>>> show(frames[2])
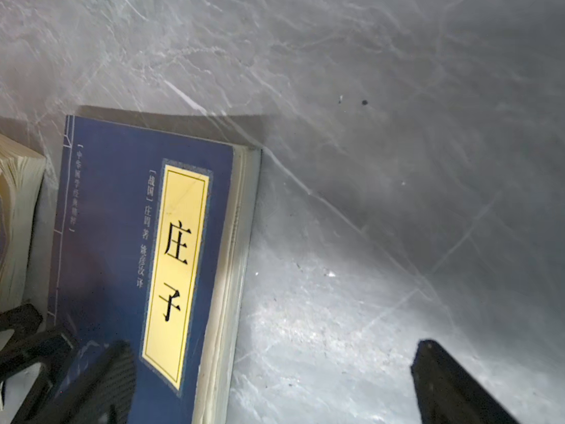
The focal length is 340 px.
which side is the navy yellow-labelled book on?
Left

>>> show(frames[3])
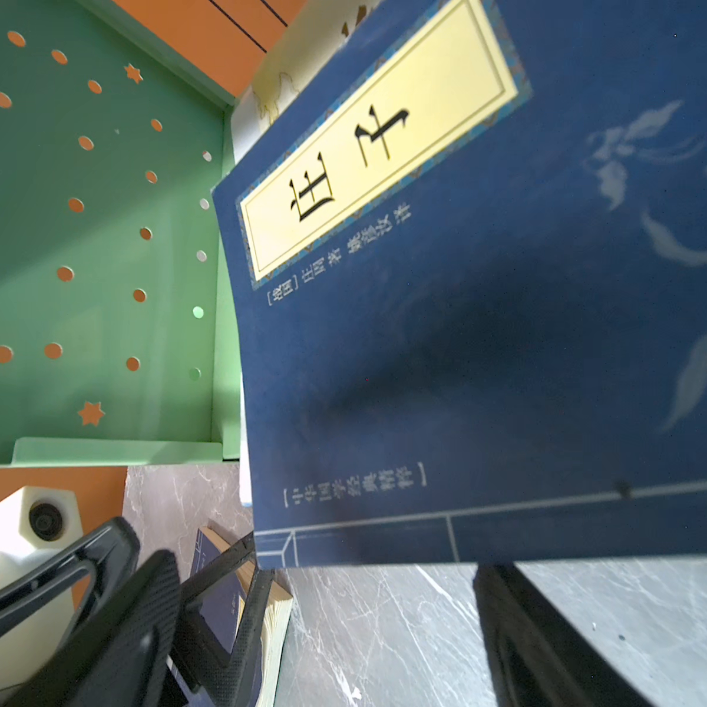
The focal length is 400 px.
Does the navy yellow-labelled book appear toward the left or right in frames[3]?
Right

